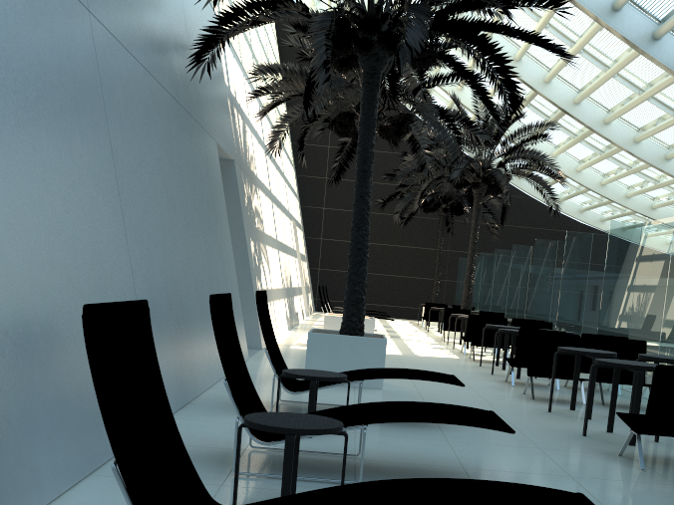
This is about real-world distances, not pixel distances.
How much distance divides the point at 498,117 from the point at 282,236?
11.9 meters

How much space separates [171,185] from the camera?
9.42m

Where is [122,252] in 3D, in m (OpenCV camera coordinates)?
(-1.66, 0.01, 6.93)

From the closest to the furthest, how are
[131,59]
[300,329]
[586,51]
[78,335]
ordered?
[78,335] < [131,59] < [586,51] < [300,329]

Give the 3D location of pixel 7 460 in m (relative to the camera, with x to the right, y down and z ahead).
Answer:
(-1.57, 0.99, 4.14)

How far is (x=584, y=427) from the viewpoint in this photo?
8361 millimetres

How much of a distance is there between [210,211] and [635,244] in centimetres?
663

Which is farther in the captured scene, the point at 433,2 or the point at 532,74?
the point at 532,74

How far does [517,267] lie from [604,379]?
1071 centimetres

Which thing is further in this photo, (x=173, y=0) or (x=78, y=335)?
(x=173, y=0)

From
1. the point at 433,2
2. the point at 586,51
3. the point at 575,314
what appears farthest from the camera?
the point at 586,51

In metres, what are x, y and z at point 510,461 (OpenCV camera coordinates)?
(1.39, 1.66, 6.73)

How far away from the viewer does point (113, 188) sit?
275 inches

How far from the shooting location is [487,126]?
23.9 metres

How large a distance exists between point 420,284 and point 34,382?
104ft

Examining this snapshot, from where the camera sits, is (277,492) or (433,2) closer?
(277,492)

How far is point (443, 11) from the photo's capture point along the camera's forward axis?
11.4m

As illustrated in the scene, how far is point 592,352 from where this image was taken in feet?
31.8

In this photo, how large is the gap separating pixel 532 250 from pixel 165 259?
15.1 meters

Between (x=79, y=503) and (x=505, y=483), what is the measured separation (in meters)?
2.31

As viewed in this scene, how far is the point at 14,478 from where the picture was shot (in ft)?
13.7

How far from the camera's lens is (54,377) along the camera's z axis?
4967mm

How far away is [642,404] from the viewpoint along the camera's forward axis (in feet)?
38.0
